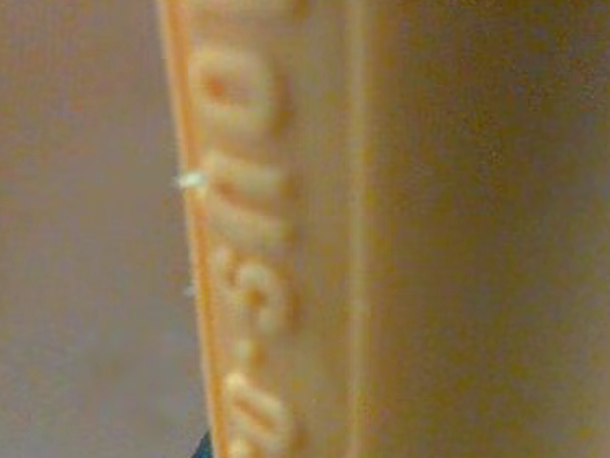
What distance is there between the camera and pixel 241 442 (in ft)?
0.209

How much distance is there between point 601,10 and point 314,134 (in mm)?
20

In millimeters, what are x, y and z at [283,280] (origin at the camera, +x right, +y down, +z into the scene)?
(-2, 4, 55)

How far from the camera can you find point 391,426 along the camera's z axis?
2.11 inches

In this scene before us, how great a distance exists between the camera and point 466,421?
2.04 inches

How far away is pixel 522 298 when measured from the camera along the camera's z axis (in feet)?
0.157

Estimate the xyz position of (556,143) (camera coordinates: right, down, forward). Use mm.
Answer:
(16, -5, 44)

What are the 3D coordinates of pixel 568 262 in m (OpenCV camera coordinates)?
(0.019, 0.002, 0.047)

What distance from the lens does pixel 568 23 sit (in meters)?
0.041

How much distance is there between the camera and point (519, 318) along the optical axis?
0.048 m

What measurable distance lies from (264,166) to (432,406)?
0.023 meters

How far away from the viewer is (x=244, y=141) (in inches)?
2.07

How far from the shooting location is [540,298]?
0.157 ft

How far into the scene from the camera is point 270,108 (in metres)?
0.050
